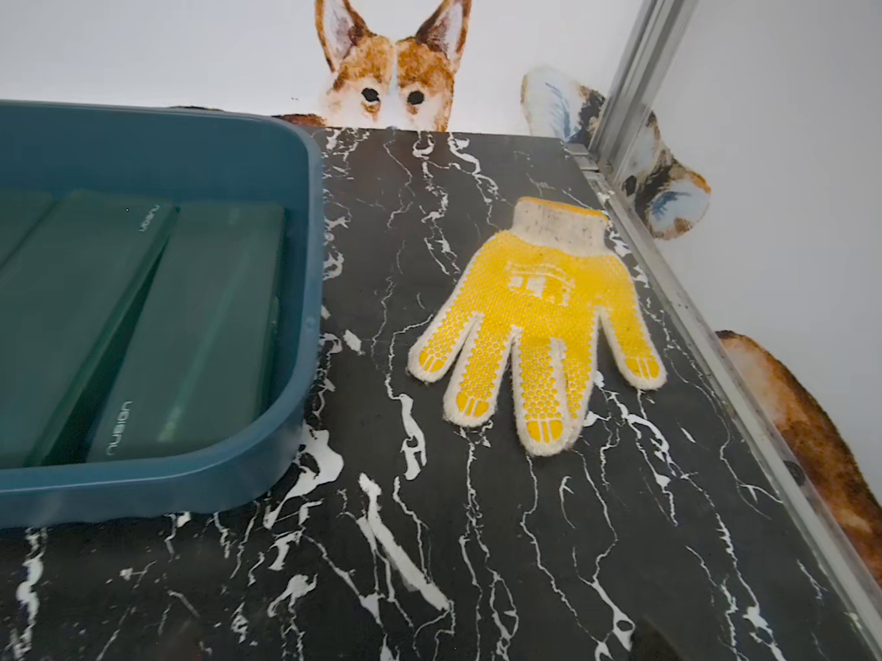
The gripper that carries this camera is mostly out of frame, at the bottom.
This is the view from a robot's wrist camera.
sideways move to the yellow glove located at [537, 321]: right 7.9 centimetres
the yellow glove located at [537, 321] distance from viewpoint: 29.5 centimetres
